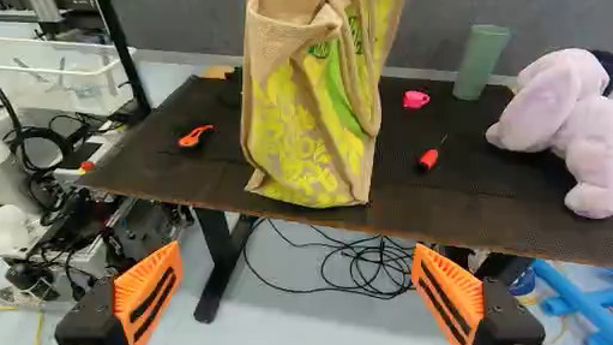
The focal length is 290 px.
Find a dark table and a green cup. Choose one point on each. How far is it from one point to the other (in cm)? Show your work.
Dark table: pixel (185, 162), depth ≈ 58.3 cm
Green cup: pixel (481, 59), depth ≈ 70.5 cm
Offset across the image ≈ 73.5 cm
Depth offset = 70.5 - 58.3 = 12.2 cm
Distance = sqrt(offset across the image^2 + depth offset^2) = sqrt(73.5^2 + 12.2^2) = 74.5 cm
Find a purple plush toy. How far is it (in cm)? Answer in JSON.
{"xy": [594, 140], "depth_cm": 45.7}
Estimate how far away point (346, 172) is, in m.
0.459
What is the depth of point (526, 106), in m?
0.503
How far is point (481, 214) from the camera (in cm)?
48.6
